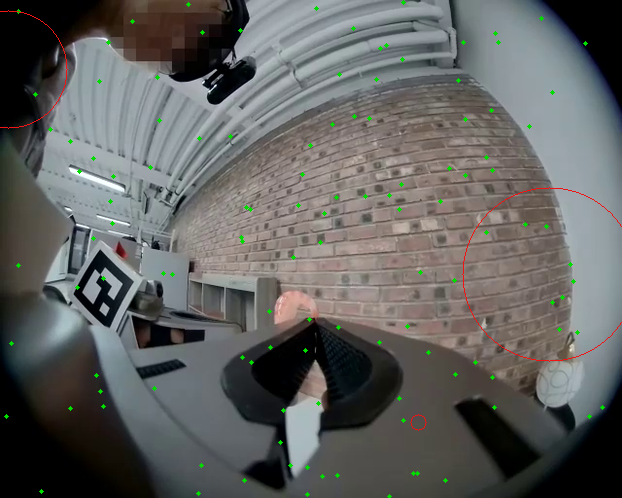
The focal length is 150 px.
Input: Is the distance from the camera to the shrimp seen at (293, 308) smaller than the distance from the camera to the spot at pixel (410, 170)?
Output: Yes
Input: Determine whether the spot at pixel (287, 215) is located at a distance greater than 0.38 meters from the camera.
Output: Yes
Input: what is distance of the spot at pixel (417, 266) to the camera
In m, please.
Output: 0.434 meters from the camera.
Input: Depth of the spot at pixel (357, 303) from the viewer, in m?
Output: 0.509 meters.
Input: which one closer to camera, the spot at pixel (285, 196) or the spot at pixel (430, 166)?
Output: The closer one is the spot at pixel (430, 166).
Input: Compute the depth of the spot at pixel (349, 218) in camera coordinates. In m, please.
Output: 0.579 meters.
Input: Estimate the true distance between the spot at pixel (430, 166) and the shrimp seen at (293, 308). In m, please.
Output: Just about 0.683 meters.
